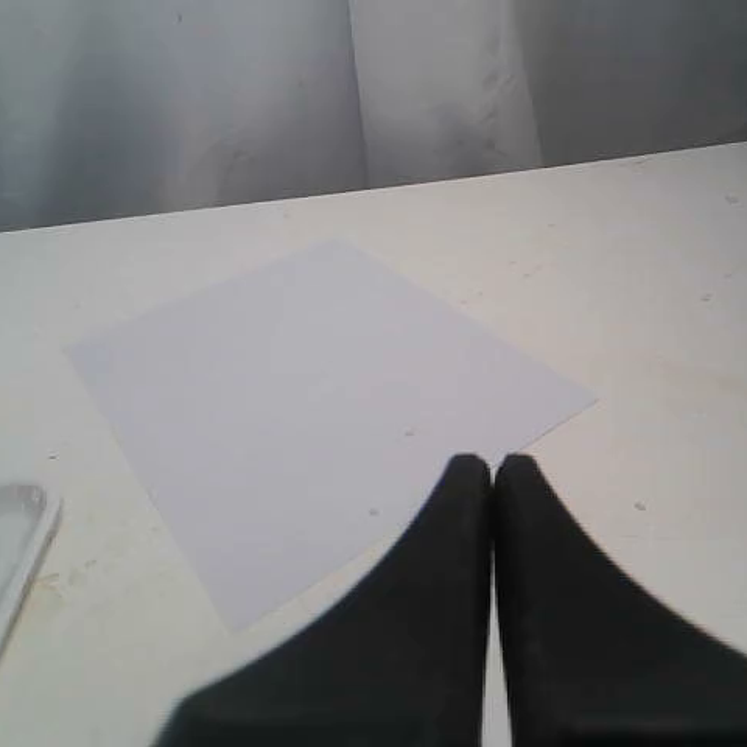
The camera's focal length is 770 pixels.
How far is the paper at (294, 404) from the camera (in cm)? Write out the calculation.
True size ≈ 20.6 cm
Edge pixels: (149, 492), (452, 310)
Apparent size = √((452 - 149)² + (492 - 310)²) = 353 px
Depth = focal length · true size / apparent size = 770 · 20.6 / 353 = 44.9 cm
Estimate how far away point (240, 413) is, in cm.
42.6
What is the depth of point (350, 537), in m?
0.345
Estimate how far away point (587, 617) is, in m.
0.071
